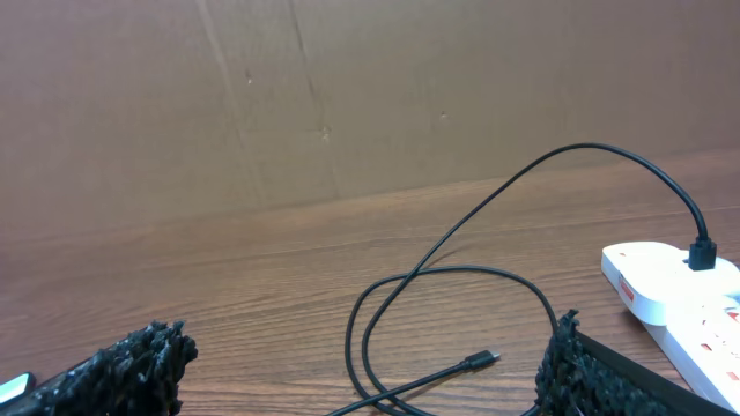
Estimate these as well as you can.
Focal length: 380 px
Query: how much further forward from fingertips to the connector seen at (702, 250)
Measure in centimeters.
Result: 15.1 cm
Query: What's the lateral misalignment of the connector seen at (702, 250) relative to the jaws in centimeters?
Result: 23.1 cm right
